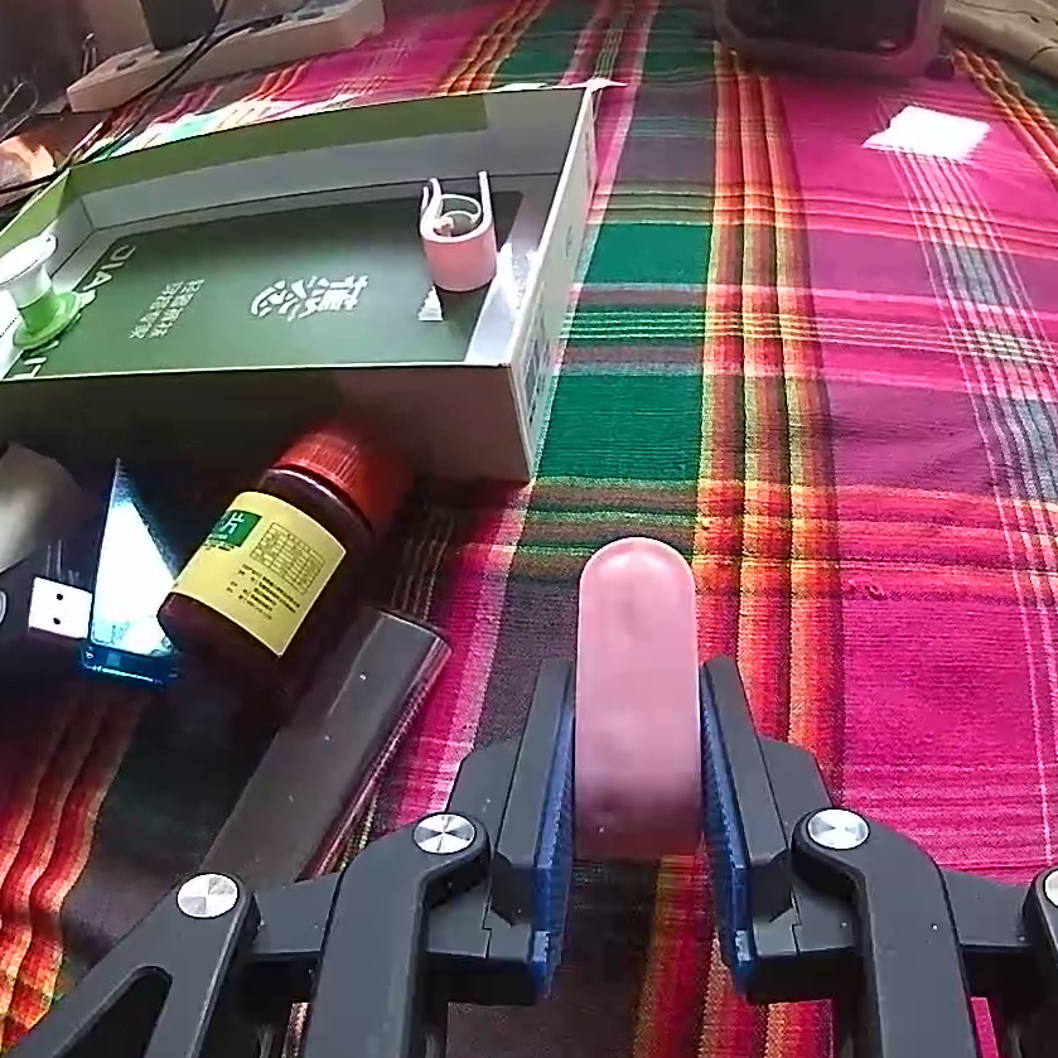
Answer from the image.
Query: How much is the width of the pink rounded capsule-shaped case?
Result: 1.8 centimeters
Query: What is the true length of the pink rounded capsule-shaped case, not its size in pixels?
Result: 4.9 centimeters
